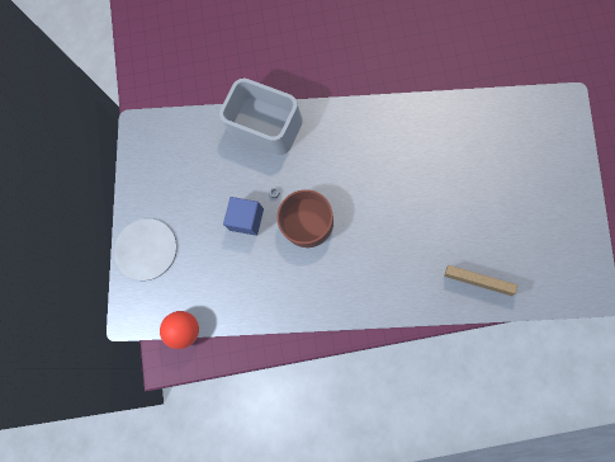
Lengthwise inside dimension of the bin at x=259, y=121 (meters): 0.086 metres
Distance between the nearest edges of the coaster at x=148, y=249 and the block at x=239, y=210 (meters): 0.076 metres
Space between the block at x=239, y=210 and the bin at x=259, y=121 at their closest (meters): 0.082 metres
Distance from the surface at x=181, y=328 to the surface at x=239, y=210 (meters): 0.167 metres
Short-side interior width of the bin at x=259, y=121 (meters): 0.060 metres
